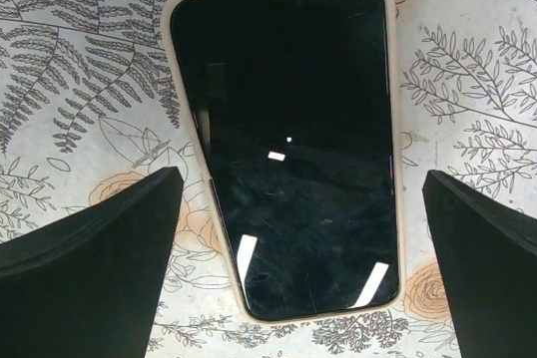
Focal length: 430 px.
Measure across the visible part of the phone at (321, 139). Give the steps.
Actual size: about 7.4 cm
Opposite edges: (196, 158), (398, 129)
Size in pixels = sqrt((398 - 196)^2 + (158 - 129)^2) = 204 px
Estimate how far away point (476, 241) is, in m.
0.105
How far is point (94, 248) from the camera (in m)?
0.090
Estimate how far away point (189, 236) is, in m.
0.186
